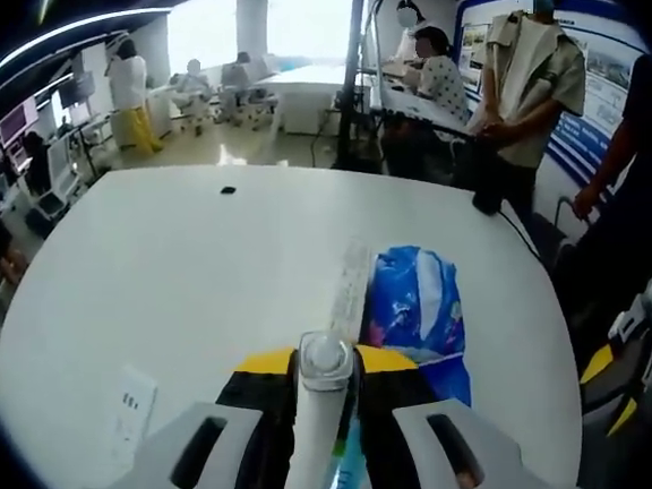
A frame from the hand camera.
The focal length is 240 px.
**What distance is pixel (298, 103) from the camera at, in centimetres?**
217.0 centimetres.

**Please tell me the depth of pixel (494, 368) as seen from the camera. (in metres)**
0.200 metres.

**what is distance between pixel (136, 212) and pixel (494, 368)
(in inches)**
25.2 inches.

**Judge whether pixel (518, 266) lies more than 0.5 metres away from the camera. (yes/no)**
No.

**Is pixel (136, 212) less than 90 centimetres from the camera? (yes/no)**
Yes.

